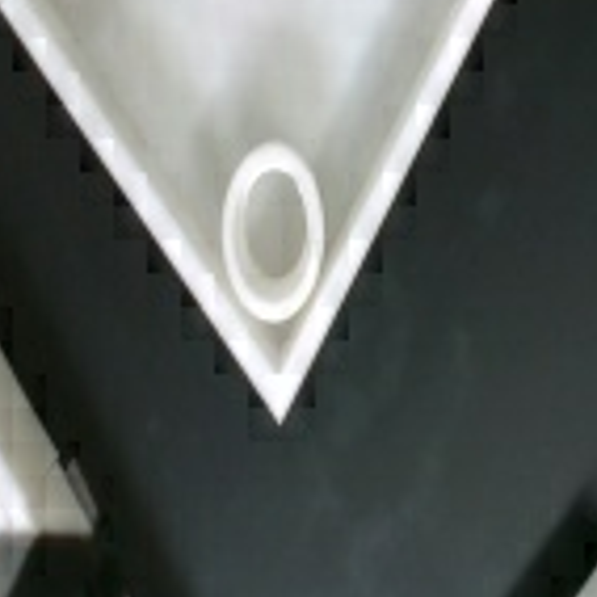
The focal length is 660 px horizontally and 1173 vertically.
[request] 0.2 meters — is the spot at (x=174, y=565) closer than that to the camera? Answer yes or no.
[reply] No.
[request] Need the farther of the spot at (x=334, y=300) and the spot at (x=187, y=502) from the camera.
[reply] It's the spot at (x=187, y=502).
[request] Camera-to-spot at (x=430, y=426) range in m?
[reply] Depth: 0.250 meters.
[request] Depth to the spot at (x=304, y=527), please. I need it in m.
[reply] Roughly 0.252 meters from the viewpoint.
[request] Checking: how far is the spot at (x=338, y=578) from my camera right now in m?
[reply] I'd estimate 0.254 meters.
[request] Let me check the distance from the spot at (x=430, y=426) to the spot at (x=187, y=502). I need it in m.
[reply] The distance is about 0.092 meters.
